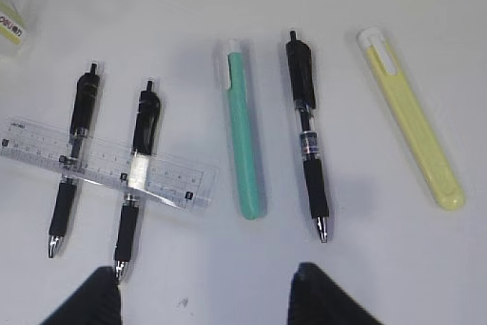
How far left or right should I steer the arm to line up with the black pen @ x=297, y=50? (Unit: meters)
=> From here, 0.070 meters right.
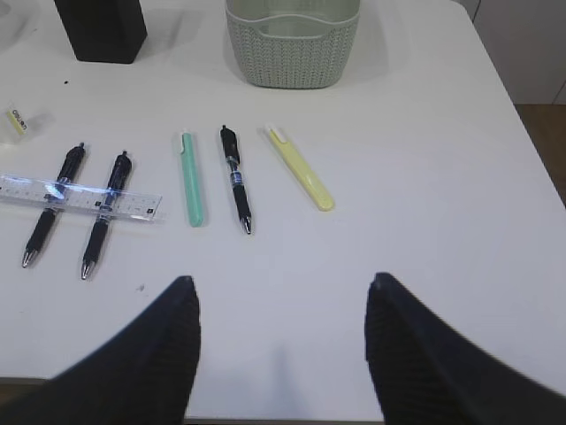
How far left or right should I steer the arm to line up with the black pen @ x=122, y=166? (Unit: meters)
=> From here, 0.153 meters left.
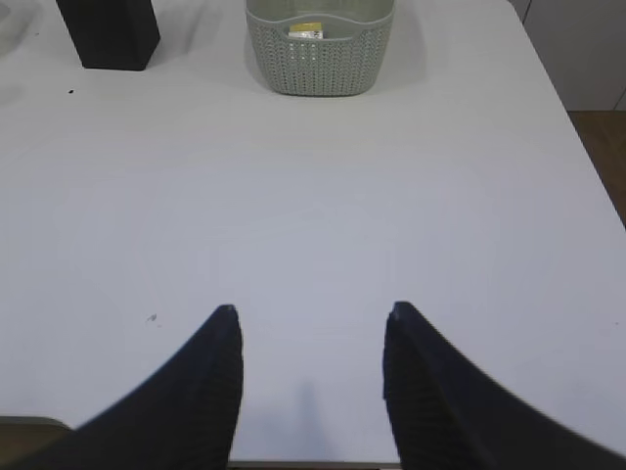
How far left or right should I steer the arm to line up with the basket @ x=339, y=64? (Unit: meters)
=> From here, 0.038 meters right.
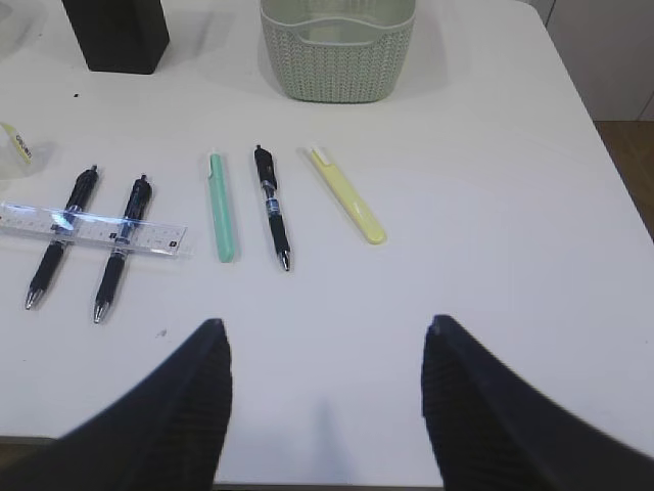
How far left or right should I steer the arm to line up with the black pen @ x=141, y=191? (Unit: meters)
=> From here, 0.153 meters left.
